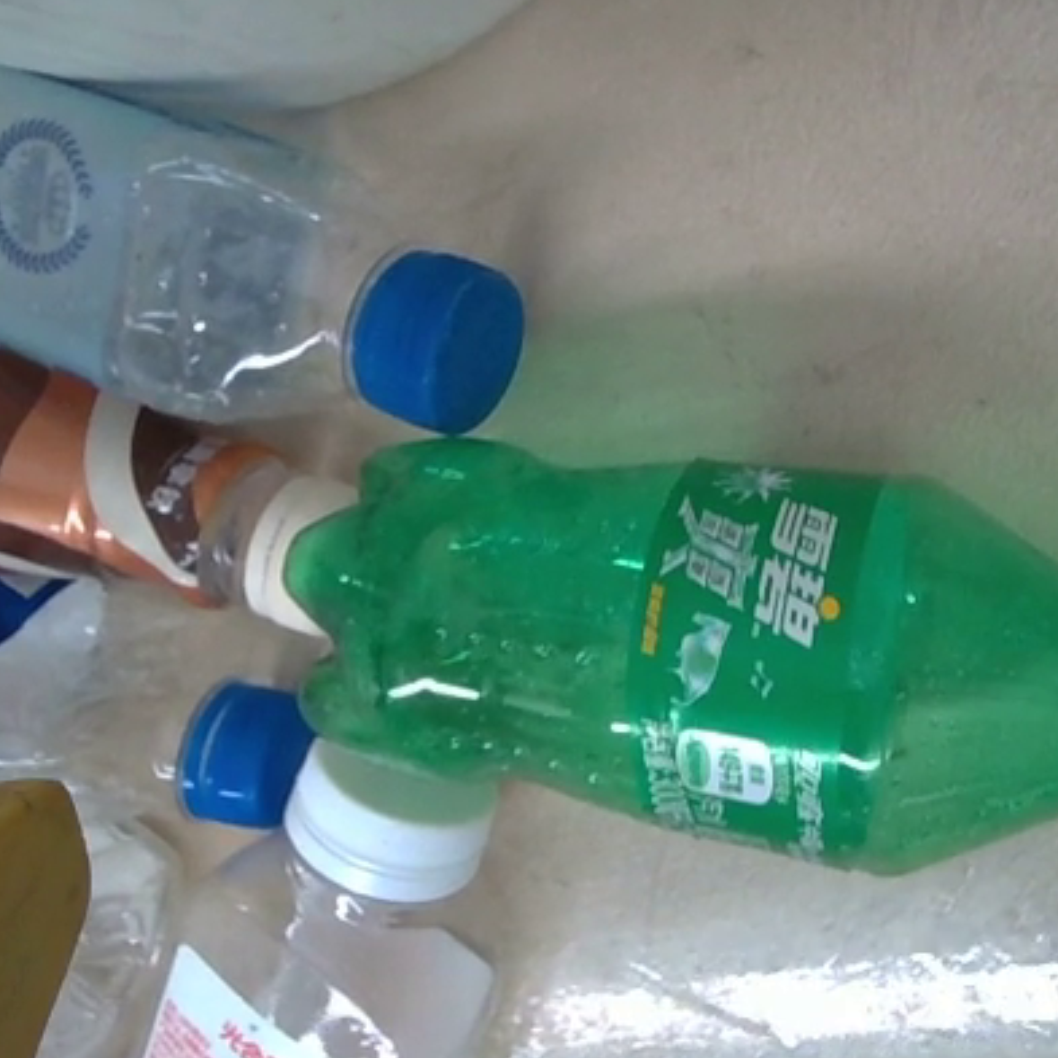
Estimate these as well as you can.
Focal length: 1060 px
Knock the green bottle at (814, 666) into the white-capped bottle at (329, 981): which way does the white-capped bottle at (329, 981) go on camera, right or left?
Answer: left
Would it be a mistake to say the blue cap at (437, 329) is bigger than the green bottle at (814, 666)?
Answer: yes
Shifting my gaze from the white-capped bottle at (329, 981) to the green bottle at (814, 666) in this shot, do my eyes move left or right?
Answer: right
